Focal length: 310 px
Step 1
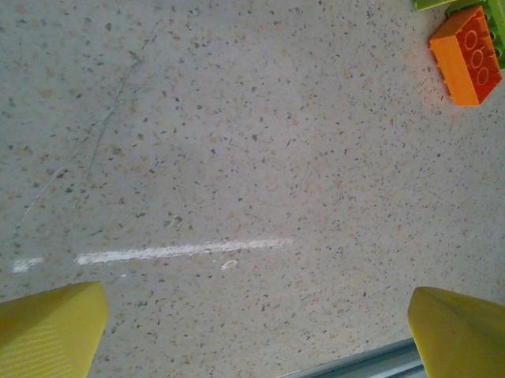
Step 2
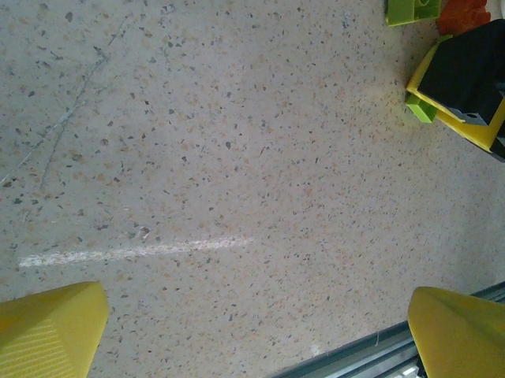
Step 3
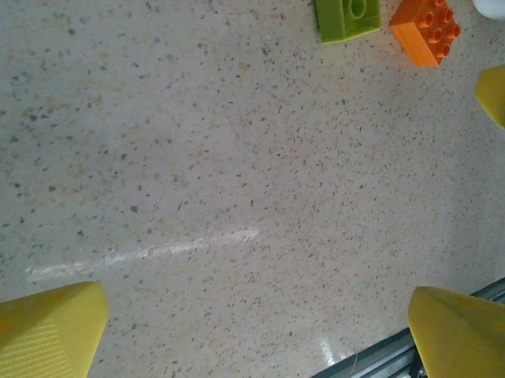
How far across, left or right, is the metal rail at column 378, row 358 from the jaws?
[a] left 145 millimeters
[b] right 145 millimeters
b
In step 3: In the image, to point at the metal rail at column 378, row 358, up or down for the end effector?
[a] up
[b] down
b
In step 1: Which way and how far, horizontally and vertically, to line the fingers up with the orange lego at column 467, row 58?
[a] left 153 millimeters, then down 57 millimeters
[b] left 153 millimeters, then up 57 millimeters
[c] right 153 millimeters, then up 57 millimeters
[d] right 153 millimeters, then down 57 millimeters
c
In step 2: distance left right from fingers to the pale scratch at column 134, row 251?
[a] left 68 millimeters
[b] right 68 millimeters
a
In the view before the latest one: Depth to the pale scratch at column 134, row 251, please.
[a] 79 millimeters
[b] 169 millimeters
b
